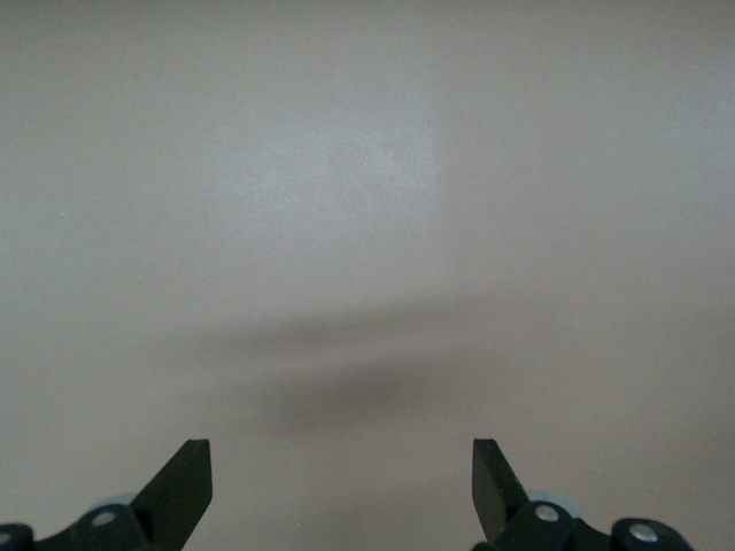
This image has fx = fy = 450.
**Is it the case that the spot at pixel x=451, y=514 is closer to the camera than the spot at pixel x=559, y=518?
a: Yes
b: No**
b: No

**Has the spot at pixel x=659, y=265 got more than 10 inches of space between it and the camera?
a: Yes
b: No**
a: Yes

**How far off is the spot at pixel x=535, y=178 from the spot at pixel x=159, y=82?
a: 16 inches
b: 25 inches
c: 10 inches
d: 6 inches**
a: 16 inches

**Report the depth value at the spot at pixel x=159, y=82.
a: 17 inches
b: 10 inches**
a: 17 inches

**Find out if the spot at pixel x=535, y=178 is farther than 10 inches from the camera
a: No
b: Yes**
b: Yes

